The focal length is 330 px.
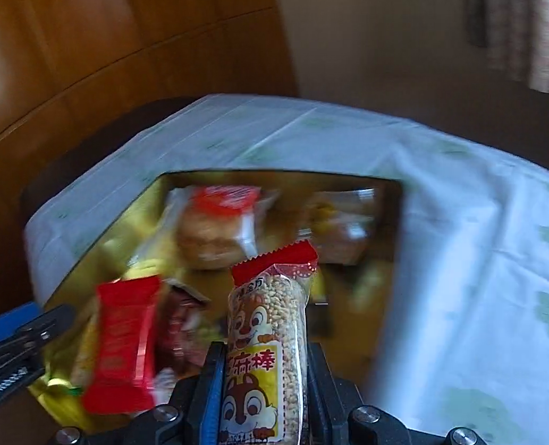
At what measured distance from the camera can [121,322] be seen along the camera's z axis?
0.224 metres

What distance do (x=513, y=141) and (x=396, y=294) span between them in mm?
1237

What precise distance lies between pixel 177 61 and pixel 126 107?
303 mm

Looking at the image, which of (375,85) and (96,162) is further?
(375,85)

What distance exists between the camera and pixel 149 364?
20.8 cm

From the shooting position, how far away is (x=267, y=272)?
0.121m

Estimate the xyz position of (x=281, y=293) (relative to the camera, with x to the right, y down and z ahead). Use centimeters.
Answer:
(0.3, 2.5, 11.4)

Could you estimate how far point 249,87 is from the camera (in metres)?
1.565

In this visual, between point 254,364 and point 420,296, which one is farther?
point 420,296

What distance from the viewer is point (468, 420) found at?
153mm

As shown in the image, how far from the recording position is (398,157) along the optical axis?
1.258 ft

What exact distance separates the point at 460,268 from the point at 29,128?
4.127 feet

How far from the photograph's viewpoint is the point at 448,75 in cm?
110.8

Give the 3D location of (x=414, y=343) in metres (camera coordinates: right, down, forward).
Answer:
(0.097, 0.081, 0.199)

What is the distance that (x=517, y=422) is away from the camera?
0.140 m

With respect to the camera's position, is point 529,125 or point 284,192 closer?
point 284,192

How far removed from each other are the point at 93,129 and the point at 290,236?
1120mm
